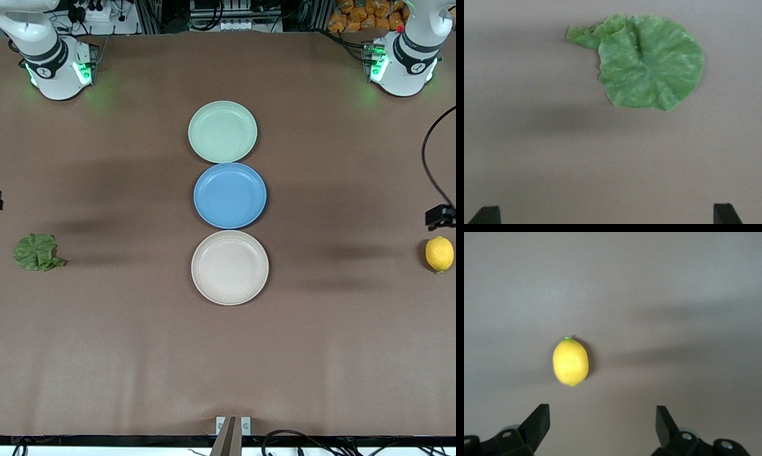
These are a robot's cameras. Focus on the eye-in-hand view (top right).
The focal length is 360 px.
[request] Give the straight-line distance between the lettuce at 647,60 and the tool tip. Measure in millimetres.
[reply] I'd put it at 259 millimetres.
